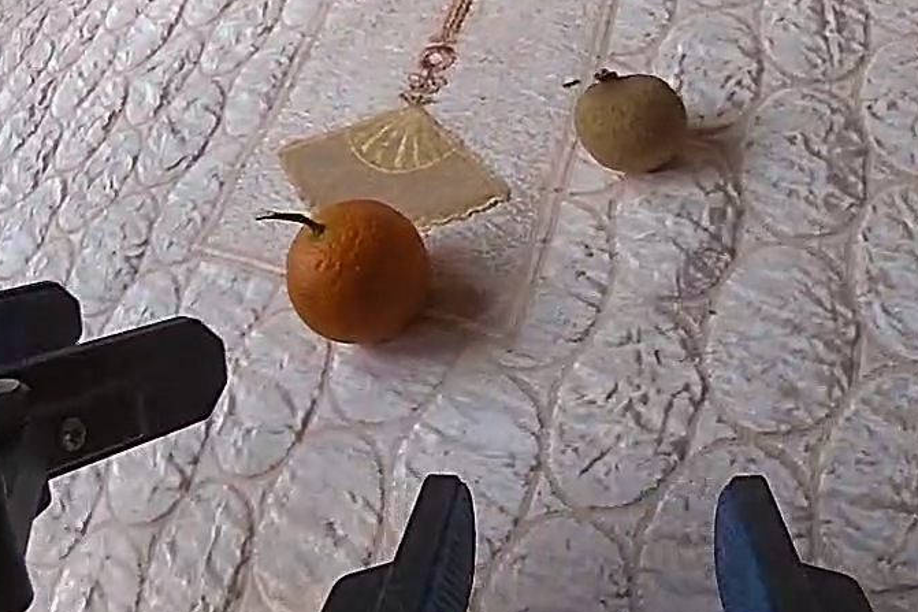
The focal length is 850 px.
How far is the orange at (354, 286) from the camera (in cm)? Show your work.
True size ≈ 3.1 cm
Endpoints: (339, 202), (364, 343)
Apparent size = sqrt((364 - 339)^2 + (343 - 202)^2) = 143 px
Depth = focal length * true size / apparent size = 850 * 3.1 / 143 = 18.4 cm
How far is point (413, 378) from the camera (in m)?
0.19
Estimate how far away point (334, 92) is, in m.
0.25
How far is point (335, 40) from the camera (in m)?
0.26
